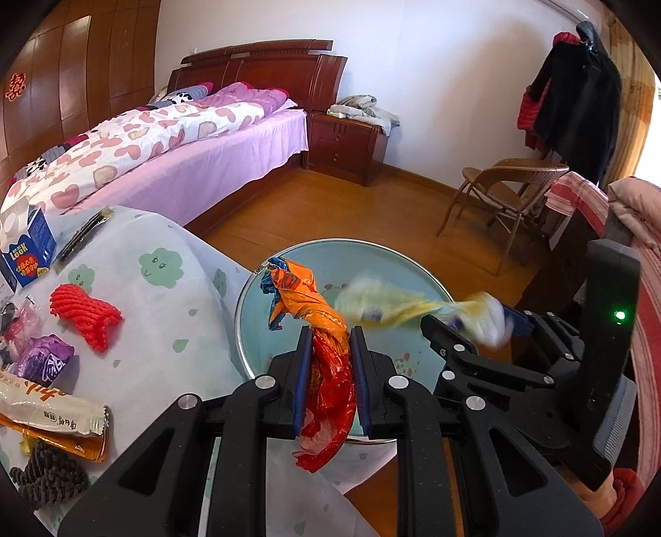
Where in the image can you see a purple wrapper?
[43, 359]

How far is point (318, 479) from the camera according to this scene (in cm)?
17.4

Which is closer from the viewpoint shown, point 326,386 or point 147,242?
point 326,386

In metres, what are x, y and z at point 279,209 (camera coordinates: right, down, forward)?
(-0.301, -0.364, 1.446)

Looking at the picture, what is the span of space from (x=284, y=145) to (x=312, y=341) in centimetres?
167.6

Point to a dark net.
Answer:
[48,475]

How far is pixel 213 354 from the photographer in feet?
0.535

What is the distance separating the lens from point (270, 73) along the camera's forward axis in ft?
5.173

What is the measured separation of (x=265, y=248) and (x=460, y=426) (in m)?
1.191

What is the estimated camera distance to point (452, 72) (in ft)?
4.235

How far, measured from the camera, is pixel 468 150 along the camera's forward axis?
1.642m

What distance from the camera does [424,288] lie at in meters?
0.282

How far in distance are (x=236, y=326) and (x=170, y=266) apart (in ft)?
0.316

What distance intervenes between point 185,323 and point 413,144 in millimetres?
2099

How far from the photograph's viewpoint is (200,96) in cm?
164.4

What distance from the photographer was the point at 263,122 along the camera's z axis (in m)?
1.294

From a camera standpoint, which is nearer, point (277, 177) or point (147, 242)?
point (147, 242)

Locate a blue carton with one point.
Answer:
(29, 248)

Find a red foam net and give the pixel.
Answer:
(85,314)

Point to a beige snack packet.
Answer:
[54, 409]

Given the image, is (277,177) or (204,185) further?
(277,177)

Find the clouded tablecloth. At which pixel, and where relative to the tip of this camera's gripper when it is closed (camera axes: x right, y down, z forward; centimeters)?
(157, 314), offset (-14.4, 0.1, 4.5)

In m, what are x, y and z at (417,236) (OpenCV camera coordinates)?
(0.508, -0.210, 1.435)
